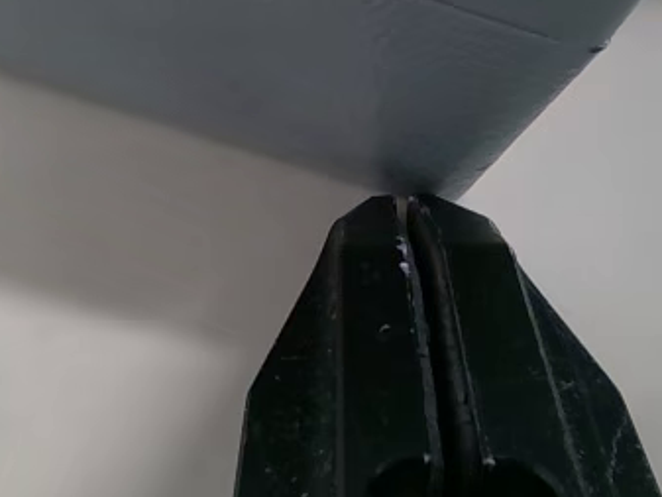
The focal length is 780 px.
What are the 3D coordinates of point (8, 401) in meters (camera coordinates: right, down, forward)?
(-0.036, 0.017, 0.090)

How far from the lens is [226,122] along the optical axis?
0.095 meters

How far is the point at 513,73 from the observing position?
7.0 centimetres

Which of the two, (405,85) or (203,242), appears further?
(203,242)

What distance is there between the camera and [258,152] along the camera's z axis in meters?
0.100

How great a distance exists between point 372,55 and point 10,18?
0.137 feet

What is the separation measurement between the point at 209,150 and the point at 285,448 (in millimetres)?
51

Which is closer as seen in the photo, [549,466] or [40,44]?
[549,466]

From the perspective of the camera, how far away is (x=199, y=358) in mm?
94

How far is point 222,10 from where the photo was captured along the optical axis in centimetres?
7.0

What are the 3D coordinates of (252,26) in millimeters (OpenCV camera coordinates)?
(-7, -21, 71)

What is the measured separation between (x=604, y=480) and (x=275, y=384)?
0.026 m

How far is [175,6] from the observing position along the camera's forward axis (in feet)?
0.233

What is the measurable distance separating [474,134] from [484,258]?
14 millimetres

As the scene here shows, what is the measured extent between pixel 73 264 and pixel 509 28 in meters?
0.059

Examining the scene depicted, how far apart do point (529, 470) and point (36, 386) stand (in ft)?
0.191

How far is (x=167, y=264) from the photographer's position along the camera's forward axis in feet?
0.318

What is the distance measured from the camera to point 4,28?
86 millimetres

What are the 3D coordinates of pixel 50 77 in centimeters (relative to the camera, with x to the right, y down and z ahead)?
(-3.6, -2.2, 9.7)

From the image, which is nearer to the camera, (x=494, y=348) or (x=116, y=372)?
(x=494, y=348)

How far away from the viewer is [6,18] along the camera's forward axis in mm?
84
